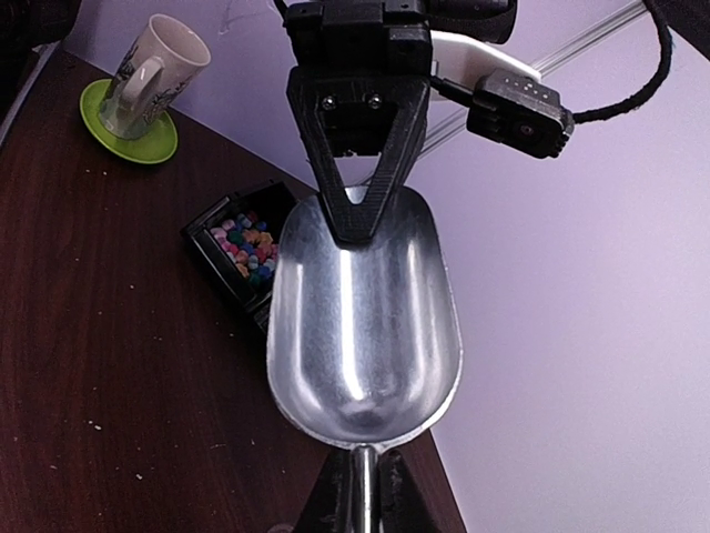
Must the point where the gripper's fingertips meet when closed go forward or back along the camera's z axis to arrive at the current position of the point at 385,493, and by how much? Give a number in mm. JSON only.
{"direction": "back", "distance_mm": 21}

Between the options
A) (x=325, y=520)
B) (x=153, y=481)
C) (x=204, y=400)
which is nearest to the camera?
(x=325, y=520)

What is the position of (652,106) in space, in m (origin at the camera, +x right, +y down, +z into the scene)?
(0.605, -0.326, 0.568)

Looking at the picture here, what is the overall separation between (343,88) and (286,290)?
9.6 cm

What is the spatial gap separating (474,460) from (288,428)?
0.412 metres

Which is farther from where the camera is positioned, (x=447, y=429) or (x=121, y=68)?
(x=447, y=429)

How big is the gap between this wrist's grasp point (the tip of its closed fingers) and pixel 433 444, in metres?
0.625

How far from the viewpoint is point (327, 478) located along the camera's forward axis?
0.247 ft

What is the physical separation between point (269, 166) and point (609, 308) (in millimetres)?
674

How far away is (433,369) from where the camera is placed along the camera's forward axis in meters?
0.115

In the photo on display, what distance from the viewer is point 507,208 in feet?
2.347

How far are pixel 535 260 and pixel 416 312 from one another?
61.5 cm

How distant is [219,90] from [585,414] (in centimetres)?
85.2

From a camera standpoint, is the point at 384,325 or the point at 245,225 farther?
the point at 245,225

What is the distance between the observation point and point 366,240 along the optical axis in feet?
0.498

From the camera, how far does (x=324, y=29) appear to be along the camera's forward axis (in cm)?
14.6

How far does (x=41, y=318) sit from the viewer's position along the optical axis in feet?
0.738

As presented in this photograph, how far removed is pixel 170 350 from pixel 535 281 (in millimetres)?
606

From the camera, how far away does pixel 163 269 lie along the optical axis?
1.195 feet

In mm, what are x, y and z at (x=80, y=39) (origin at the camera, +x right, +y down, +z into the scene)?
(-431, -345, 395)

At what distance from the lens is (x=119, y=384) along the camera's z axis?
26.0 centimetres

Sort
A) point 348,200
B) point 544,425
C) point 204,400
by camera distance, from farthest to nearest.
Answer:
point 544,425
point 204,400
point 348,200

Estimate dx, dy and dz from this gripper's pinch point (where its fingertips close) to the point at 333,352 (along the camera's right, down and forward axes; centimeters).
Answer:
(-1.1, -2.4, 3.5)

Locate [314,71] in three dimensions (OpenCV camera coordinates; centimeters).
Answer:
(-2.2, -9.2, 16.4)

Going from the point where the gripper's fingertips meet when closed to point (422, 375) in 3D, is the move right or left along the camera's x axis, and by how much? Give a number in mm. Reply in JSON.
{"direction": "right", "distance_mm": 18}

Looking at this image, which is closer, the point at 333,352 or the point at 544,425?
the point at 333,352

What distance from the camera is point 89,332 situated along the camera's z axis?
259 mm
